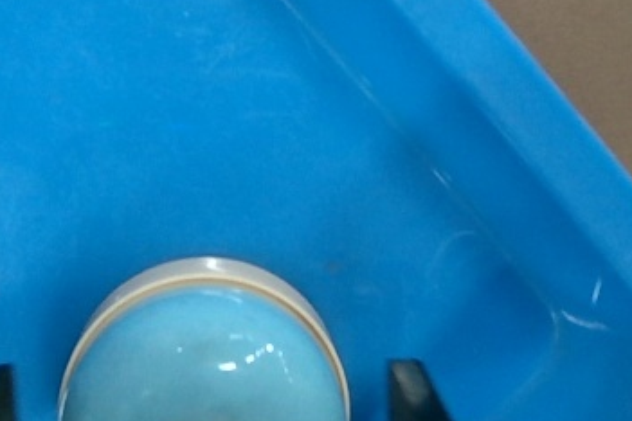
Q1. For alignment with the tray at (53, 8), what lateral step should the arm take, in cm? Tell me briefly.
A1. Best guess: 3.3 cm left.

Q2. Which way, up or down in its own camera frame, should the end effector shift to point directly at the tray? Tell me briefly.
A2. Needs to go up.

